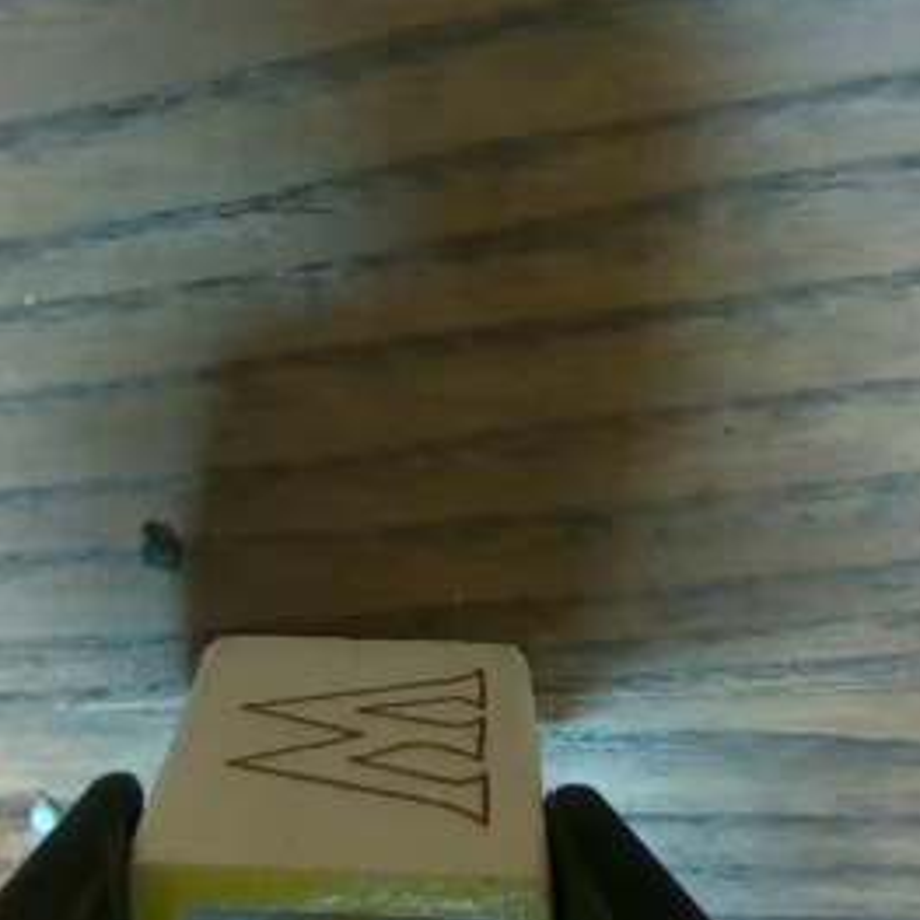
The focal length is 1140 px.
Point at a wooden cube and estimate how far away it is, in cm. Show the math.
Location: (337, 855)
Opposite edges: (138, 848), (543, 848)
Span in the image = 543 − 138 = 405 px
Physical span ≈ 2.8 cm
Depth = focal length × physical span ÷ span in the image = 1140 × 2.8 ÷ 405 = 7.9 cm
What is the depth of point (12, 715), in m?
0.114
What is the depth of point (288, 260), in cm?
9.6
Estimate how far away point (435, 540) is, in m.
0.104
